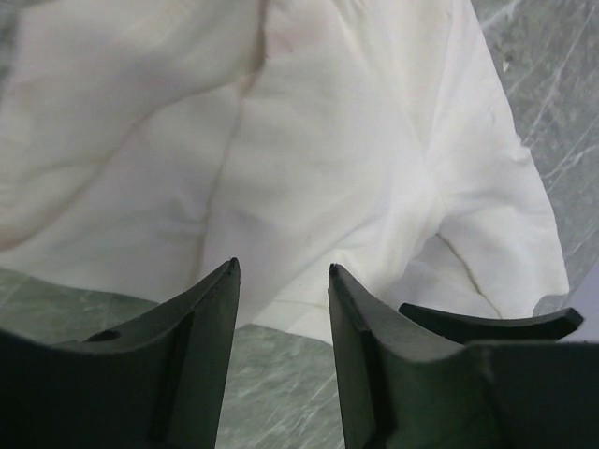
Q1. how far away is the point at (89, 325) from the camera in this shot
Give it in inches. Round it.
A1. 8 inches

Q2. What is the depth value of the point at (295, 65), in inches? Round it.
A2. 8 inches

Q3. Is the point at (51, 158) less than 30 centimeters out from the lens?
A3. Yes

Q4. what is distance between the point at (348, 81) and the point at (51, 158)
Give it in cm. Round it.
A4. 16 centimeters

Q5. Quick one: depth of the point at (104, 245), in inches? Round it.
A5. 7 inches

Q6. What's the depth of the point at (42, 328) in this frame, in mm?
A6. 178 millimeters

